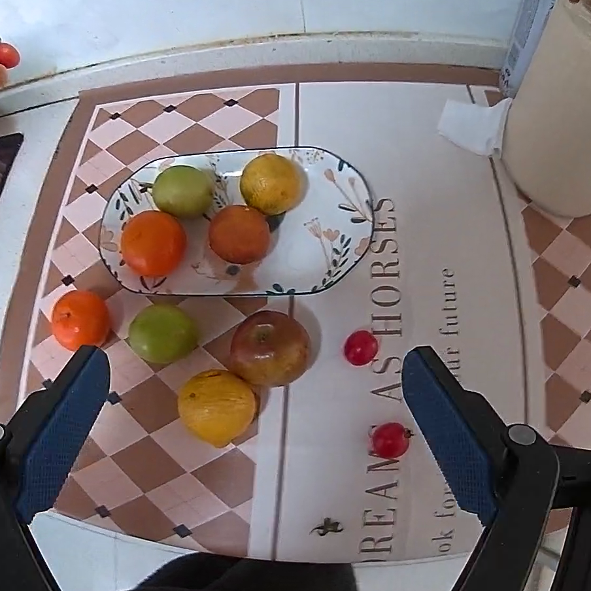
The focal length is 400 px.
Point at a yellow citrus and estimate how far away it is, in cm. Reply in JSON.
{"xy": [218, 406], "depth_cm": 28.5}
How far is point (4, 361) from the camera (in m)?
0.389
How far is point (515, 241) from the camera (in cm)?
35.0
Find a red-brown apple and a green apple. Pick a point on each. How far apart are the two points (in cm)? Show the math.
Red-brown apple: at (270, 348), depth ≈ 29.8 cm
Green apple: at (163, 332), depth ≈ 32.9 cm
Difference across the image ≈ 9.0 cm
Depth difference = 32.9 - 29.8 = 3.1 cm
Distance = sqrt(difference across the image^2 + depth difference^2) = sqrt(9.0^2 + 3.1^2) = 9.5 cm
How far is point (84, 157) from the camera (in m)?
0.496
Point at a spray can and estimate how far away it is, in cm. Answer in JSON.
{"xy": [535, 4], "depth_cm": 29.8}
